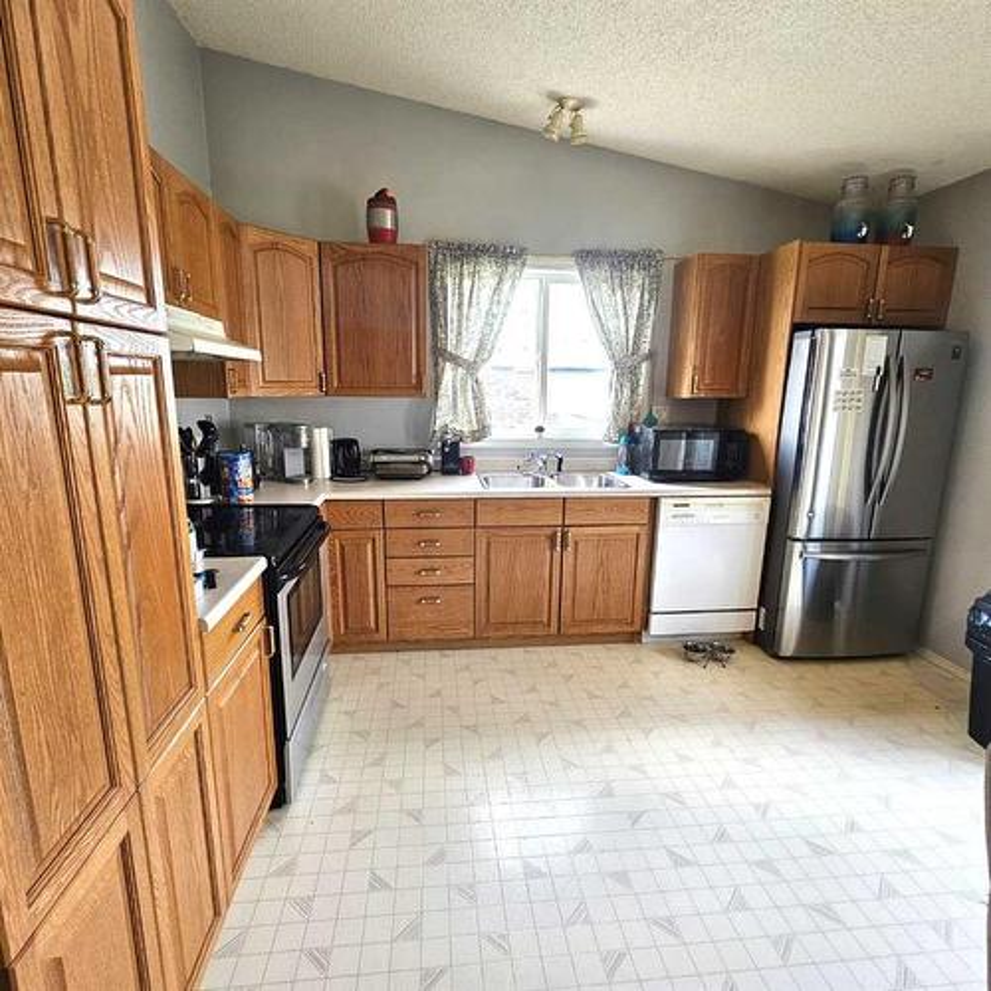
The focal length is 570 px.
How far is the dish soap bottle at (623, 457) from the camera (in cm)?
340.4
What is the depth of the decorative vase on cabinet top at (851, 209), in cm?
288.9
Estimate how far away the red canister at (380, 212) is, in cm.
291.0
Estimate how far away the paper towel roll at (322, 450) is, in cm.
314.4
